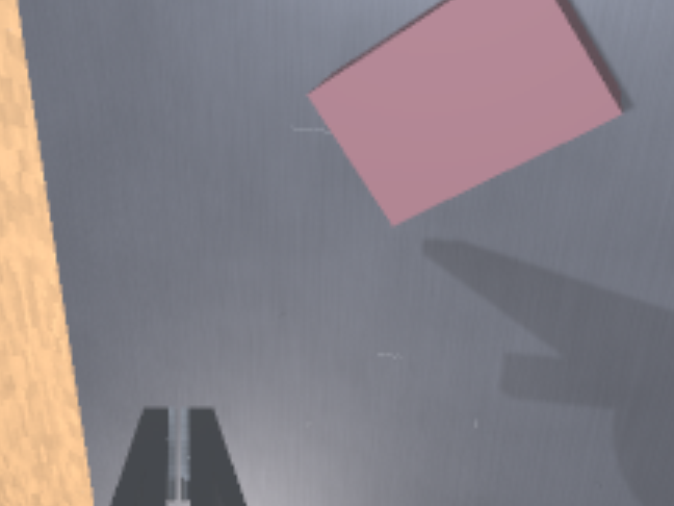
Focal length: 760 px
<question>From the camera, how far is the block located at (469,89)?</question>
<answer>24.5 centimetres.</answer>
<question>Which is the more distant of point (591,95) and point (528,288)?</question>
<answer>Point (528,288).</answer>
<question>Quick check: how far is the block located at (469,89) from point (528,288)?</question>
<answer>8.9 centimetres.</answer>
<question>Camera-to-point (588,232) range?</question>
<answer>28.7 centimetres.</answer>
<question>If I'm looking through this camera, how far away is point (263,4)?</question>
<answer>27.8 centimetres.</answer>
